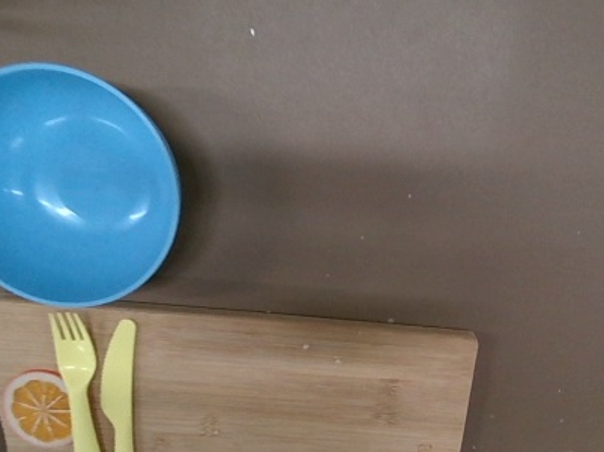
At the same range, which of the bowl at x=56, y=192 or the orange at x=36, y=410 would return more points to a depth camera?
the bowl
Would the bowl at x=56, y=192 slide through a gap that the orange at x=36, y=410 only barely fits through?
no
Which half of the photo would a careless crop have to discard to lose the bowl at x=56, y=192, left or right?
left
